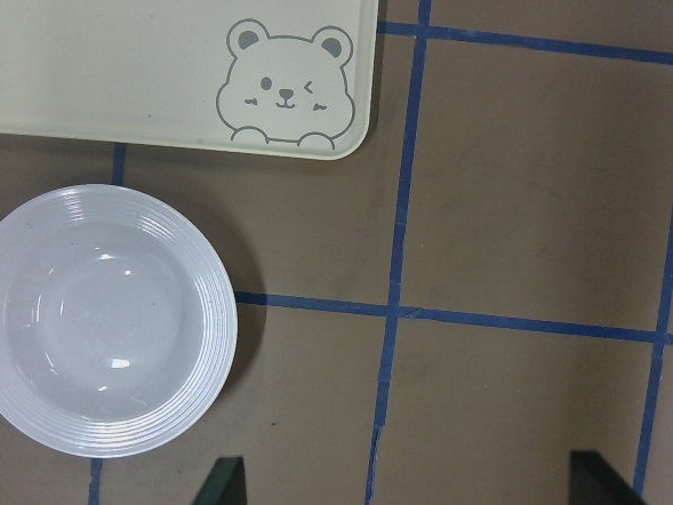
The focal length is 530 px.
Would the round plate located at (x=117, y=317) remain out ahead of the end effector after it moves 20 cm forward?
yes
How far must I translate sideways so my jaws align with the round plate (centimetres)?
left 22.5 cm
